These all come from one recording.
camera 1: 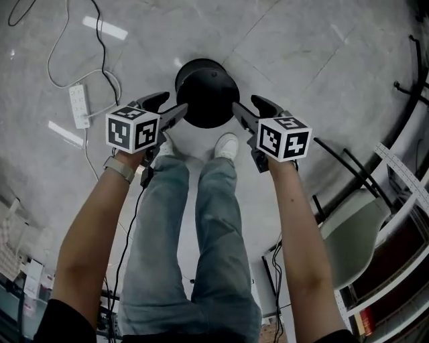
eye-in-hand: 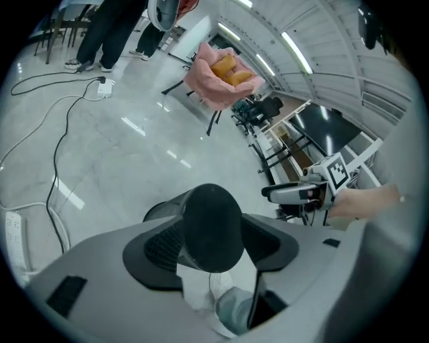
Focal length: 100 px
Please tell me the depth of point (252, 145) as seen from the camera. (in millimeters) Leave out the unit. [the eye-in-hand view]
2014
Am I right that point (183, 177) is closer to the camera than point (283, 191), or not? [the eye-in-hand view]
No.
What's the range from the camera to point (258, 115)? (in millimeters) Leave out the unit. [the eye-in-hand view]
2081
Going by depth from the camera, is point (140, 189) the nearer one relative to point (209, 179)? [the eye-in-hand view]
Yes.
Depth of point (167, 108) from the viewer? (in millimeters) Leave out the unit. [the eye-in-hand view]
730
